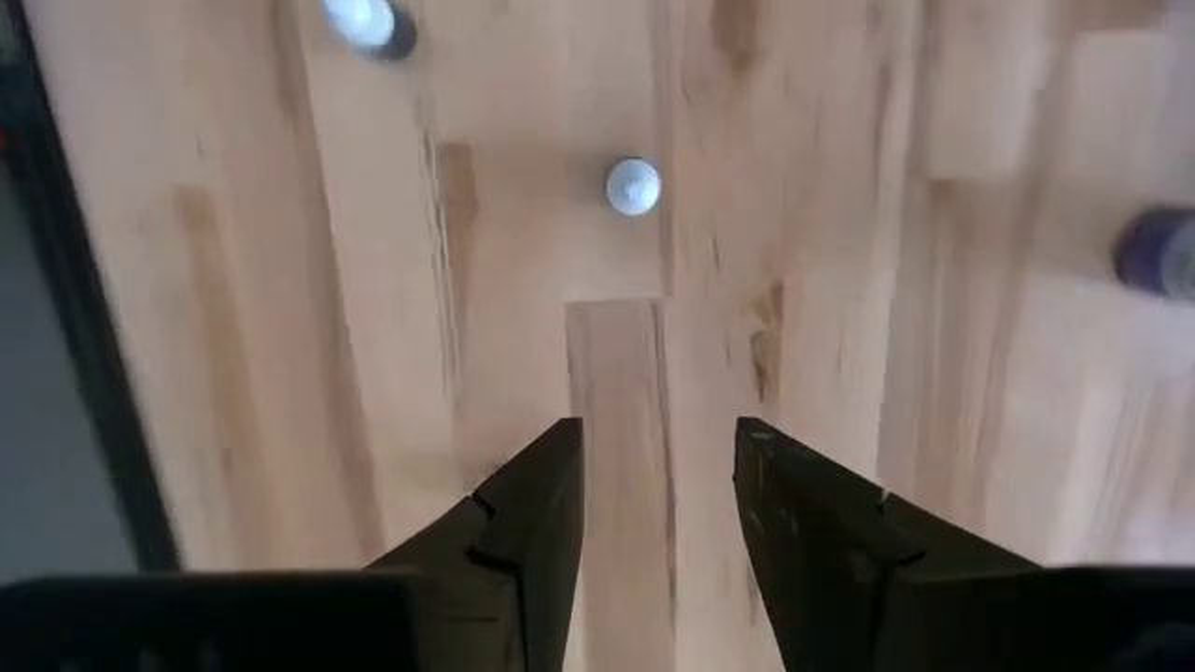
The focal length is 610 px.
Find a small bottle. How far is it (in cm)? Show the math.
Position in the image: (1154, 251)
Opposite edges: (1154, 210), (1154, 294)
Span in the image = 294 - 210 = 84 px
True span: about 3.3 cm
Distance = focal length * true span / span in the image = 610 * 3.3 / 84 = 24.0 cm
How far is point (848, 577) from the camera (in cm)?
6.5
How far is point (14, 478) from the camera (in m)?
0.257
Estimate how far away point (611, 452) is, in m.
0.257
